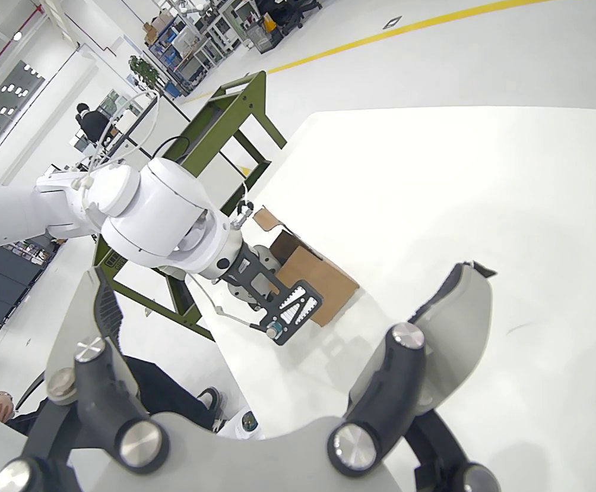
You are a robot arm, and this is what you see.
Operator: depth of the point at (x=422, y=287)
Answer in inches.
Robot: 15.0in
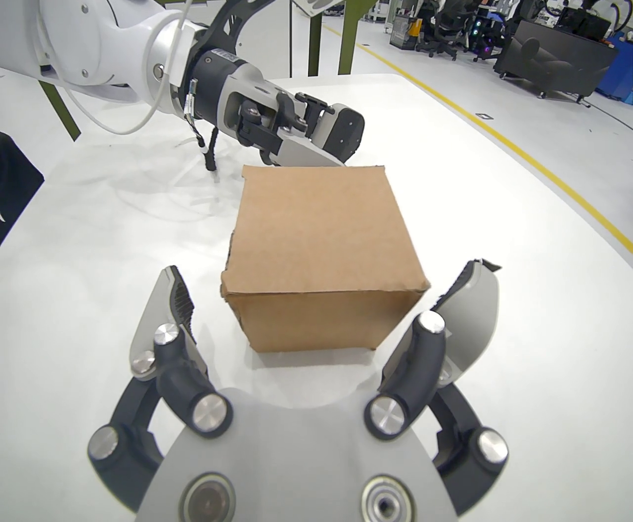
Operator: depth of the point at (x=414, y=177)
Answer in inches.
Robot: 10.4in
